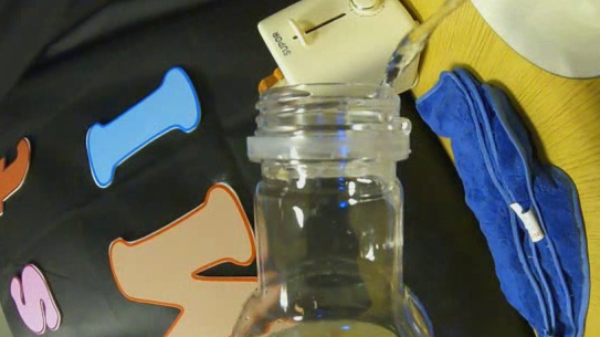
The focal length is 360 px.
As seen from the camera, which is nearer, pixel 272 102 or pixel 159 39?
pixel 272 102

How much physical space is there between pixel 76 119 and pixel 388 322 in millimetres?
696

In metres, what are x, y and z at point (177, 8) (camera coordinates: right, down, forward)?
(-0.212, -0.309, 0.519)

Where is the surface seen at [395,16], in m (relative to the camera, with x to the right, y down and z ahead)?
(0.087, -0.171, 0.307)

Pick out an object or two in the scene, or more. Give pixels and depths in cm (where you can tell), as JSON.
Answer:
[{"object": "clear bottle", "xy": [333, 283]}, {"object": "folded blue cloth", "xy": [515, 211]}, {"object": "cream toaster", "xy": [339, 32], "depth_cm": 31.5}]

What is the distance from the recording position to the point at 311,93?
0.280 ft

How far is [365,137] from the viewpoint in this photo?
84mm

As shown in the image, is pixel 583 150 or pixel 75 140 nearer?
pixel 583 150

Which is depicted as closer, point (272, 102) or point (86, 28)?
point (272, 102)

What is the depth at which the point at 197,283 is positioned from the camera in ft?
1.656

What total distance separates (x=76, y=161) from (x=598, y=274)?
804 mm

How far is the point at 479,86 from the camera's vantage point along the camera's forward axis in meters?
0.263

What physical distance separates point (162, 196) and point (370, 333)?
1.745 ft

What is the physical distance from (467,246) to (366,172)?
454 mm

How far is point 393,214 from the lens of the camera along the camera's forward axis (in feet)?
0.289

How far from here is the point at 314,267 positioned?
8.5cm

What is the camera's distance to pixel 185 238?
526mm

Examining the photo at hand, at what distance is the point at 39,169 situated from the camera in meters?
0.625
